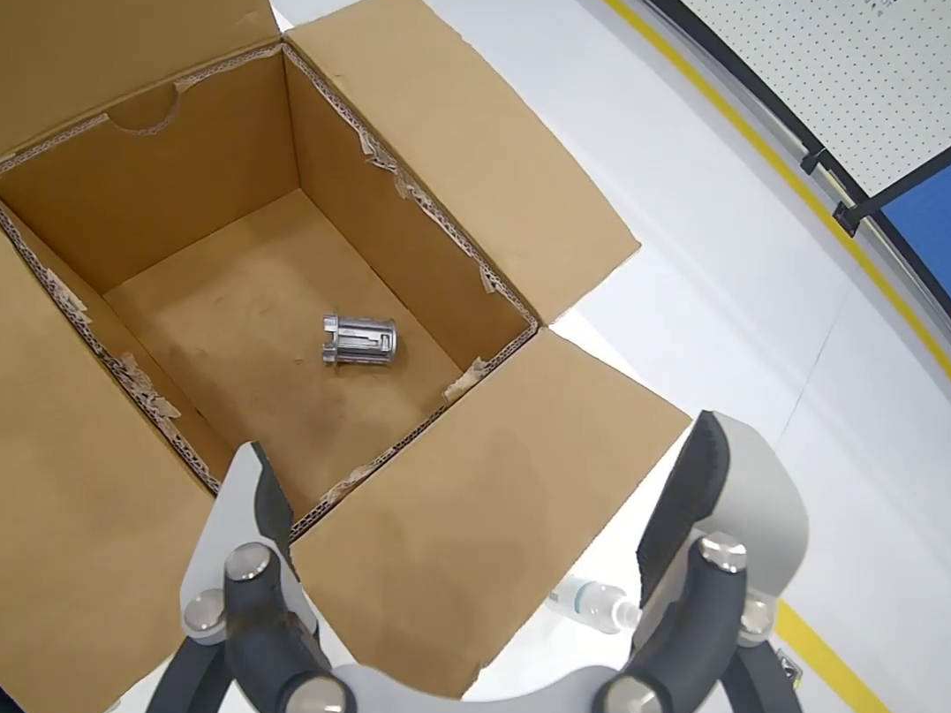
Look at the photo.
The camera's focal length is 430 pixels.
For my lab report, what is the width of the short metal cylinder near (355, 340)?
0.043 metres
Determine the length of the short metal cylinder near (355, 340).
0.063 metres
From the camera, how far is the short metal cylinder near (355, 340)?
0.391 metres
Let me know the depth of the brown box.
0.357 metres
